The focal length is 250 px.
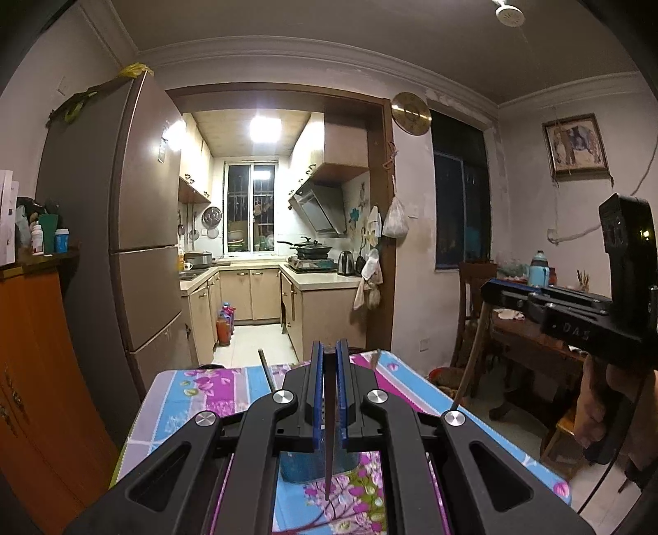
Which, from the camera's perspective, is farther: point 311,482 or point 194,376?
point 194,376

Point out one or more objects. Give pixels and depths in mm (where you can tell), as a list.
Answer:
- dark brown chopstick (329,444)
- dark side table (542,350)
- blue cup (306,467): 323 mm
- floral tablecloth (197,395): 552 mm
- wooden chair (472,312): 1853 mm

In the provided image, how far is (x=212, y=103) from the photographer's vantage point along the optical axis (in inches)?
49.84

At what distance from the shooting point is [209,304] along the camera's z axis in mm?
2262

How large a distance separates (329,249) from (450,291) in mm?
1199

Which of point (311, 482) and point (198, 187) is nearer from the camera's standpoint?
point (311, 482)

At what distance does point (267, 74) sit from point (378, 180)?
1.080 metres

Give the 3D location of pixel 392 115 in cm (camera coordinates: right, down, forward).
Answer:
(44.9, -115.6, 147.2)

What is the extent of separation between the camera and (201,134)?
2.221m

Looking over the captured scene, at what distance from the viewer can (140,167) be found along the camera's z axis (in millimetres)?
681

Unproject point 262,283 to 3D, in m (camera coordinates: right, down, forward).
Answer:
(-0.832, 0.042, 3.128)

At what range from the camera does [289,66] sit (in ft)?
4.040

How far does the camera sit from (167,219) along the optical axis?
3.263ft

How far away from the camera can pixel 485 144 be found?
189.6 centimetres

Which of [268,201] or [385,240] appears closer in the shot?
[385,240]

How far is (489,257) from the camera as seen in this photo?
2085 millimetres

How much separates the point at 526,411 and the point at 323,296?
1717mm

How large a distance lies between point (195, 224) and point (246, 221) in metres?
0.756
